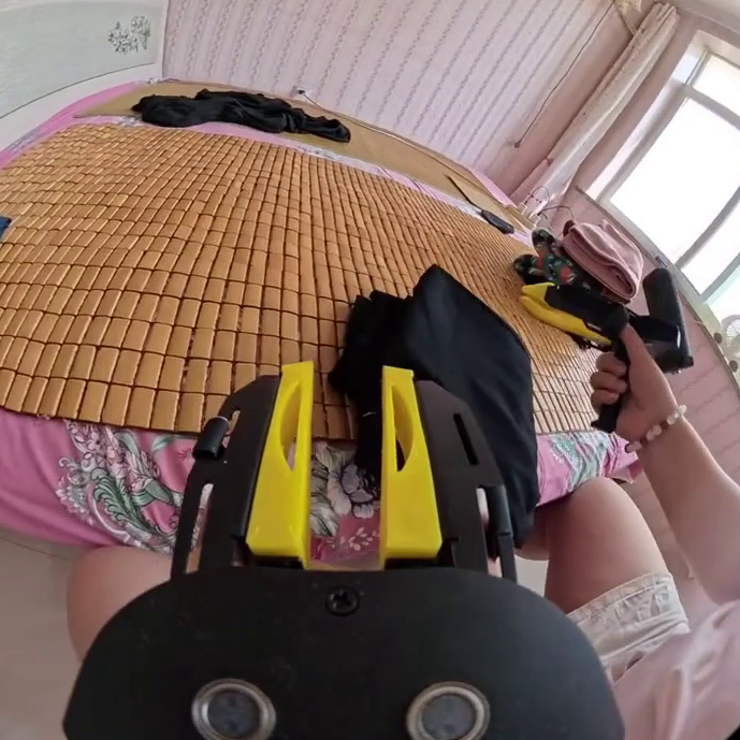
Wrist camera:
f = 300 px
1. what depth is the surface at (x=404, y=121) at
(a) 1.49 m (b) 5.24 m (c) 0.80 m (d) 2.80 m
(a) 1.49 m
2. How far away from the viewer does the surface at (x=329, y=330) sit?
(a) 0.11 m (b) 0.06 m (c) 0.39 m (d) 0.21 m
(c) 0.39 m
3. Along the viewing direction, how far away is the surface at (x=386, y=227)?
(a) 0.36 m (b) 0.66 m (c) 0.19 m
(b) 0.66 m
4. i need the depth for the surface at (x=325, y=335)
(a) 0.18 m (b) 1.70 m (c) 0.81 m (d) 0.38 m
(d) 0.38 m
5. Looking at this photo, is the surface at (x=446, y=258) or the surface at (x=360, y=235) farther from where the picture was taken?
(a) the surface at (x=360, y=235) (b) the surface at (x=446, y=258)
(b) the surface at (x=446, y=258)
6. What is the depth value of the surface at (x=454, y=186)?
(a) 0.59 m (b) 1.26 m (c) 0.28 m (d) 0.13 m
(b) 1.26 m
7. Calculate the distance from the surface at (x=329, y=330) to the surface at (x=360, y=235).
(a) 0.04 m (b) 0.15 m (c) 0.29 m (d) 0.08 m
(c) 0.29 m
